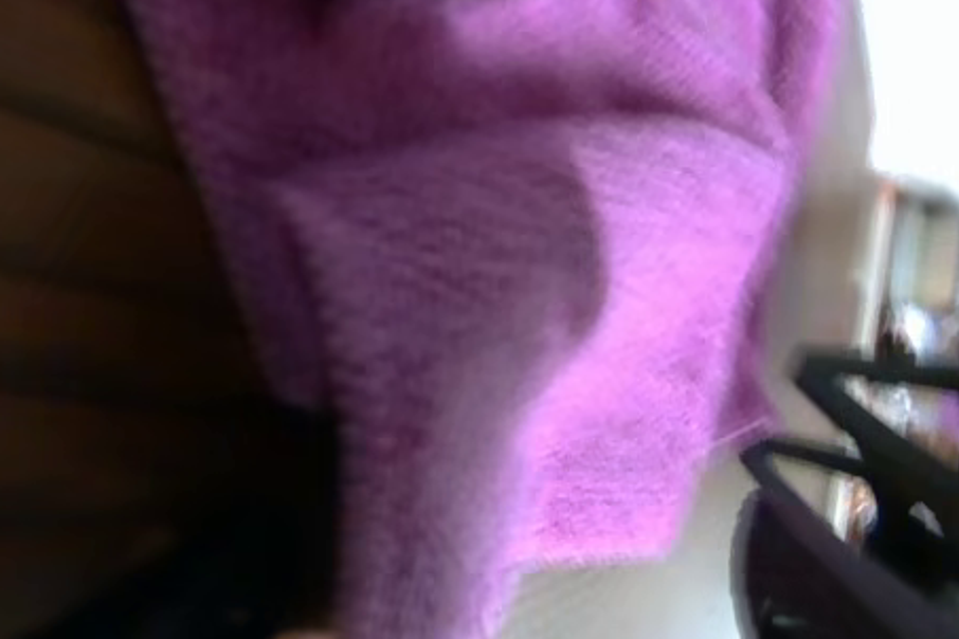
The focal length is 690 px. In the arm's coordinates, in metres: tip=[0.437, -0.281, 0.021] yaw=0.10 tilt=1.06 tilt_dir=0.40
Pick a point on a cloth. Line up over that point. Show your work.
Cloth: pixel (490, 83)
Spot straight below the gripper: (415, 494)
Error right in the picture ≈ 0.041 m
Error up in the picture ≈ 0.062 m
Picture right, in the arm's axes = (cos(yaw), sin(yaw)) = (cos(0.10), sin(0.10)) = (0.995, 0.100)
Picture up, in the arm's axes = (-sin(yaw), cos(yaw)) = (-0.100, 0.995)
Move = error right × picture right + error up × picture up = 0.041 × (0.995, 0.100) + 0.062 × (-0.100, 0.995) = (0.035, 0.066) m
Target = tip + move = (0.437, -0.281) + (0.035, 0.066) = (0.472, -0.215) m
Length of the move = √(0.035² + 0.066²) = 0.075 m
Lined up before the move (within 0.02 m)? 0.075 ≥ 0.02, so no
